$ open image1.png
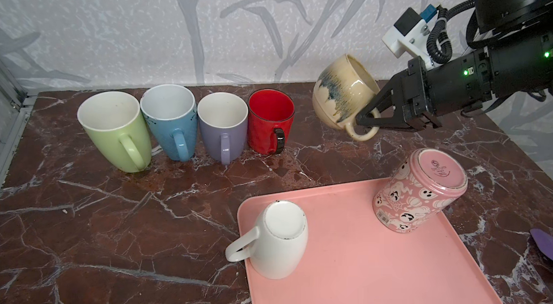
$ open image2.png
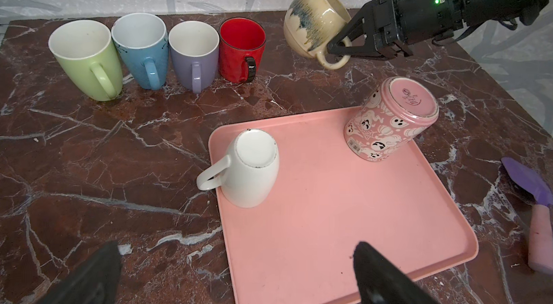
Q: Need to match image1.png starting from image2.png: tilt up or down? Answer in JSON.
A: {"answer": "up"}
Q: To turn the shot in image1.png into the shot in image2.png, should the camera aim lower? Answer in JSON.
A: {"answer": "yes"}
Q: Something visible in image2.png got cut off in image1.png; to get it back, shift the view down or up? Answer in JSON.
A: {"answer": "down"}
